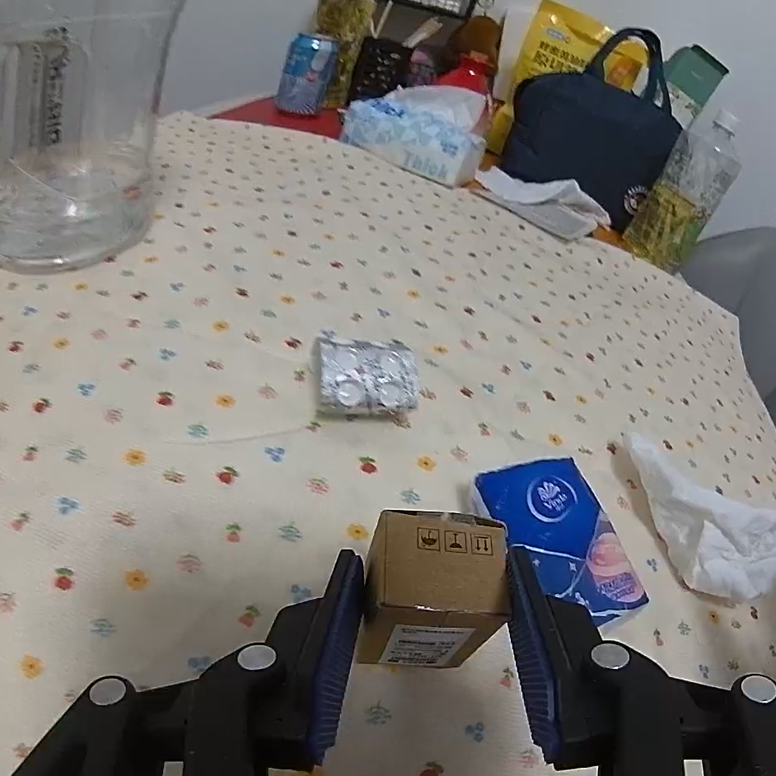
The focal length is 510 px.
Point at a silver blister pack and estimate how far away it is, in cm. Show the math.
Position in the image: (365, 386)
Opposite edges: (319, 374), (417, 377)
Size in pixels = √((417 − 319)² + (377 − 374)²) = 98 px
True size ≈ 4.1 cm
Depth = focal length × true size / size in pixels = 510 × 4.1 / 98 = 21.3 cm
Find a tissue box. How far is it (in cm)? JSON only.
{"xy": [414, 135], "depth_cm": 44.6}
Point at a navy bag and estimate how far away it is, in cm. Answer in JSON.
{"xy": [587, 131], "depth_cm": 53.6}
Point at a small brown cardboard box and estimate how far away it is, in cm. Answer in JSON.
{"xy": [439, 592], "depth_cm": 11.0}
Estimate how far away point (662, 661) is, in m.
0.184
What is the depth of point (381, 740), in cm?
13.3
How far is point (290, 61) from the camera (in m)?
0.491
